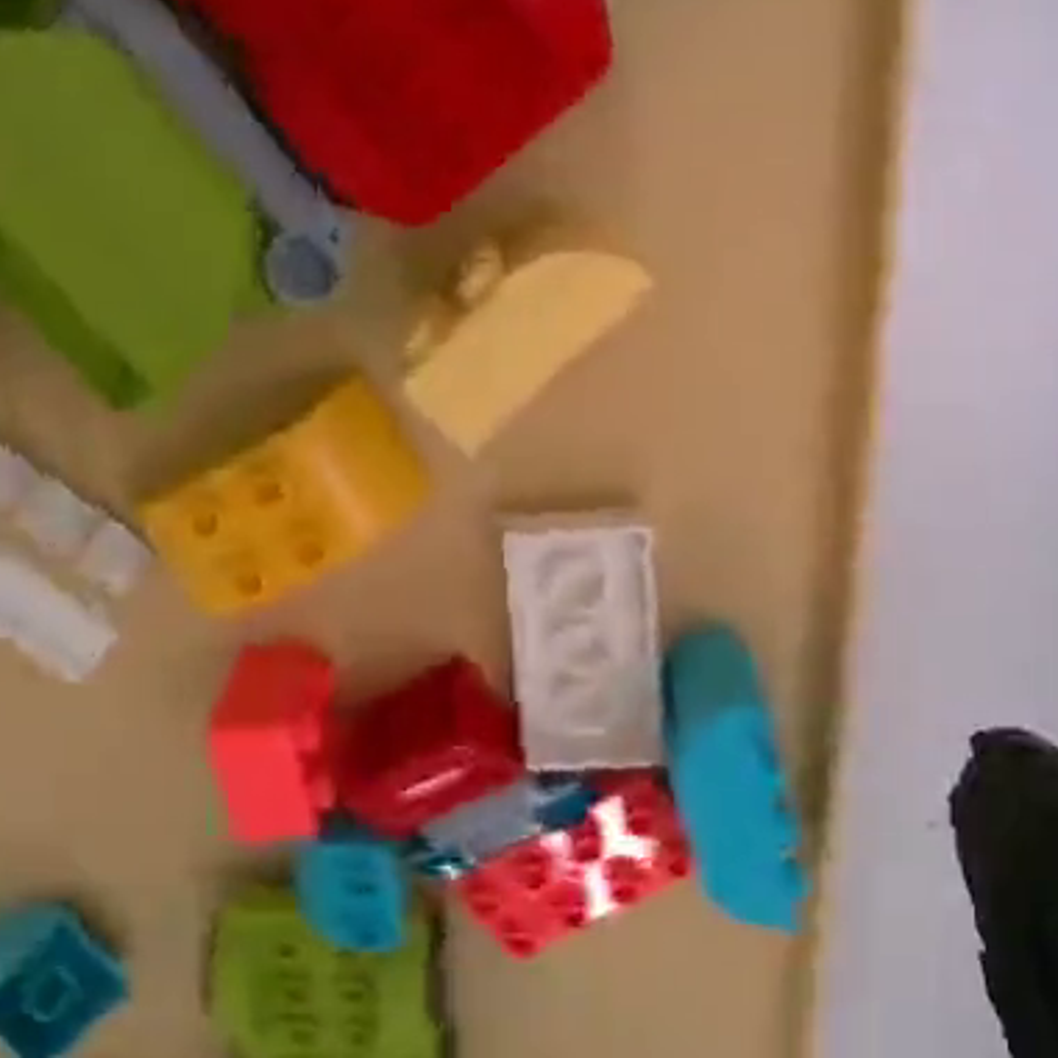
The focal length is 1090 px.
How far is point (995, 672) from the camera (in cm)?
25.6
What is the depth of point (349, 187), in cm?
19.3
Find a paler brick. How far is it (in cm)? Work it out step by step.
Position in the image: (524, 338)
Endpoints: (427, 421), (613, 253)
Size in pixels = √((613 − 427)² + (421 − 253)²) = 251 px
Physical size ≈ 4.7 cm
Distance = focal length × physical size / size in pixels = 1090 × 4.7 / 251 = 20.4 cm
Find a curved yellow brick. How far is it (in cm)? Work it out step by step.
Position in the image: (282, 502)
Endpoints: (176, 577), (404, 433)
Size in pixels = √((404 − 176)² + (577 − 433)²) = 270 px
Physical size ≈ 6.0 cm
Distance = focal length × physical size / size in pixels = 1090 × 6.0 / 270 = 24.2 cm
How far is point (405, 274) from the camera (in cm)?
22.8
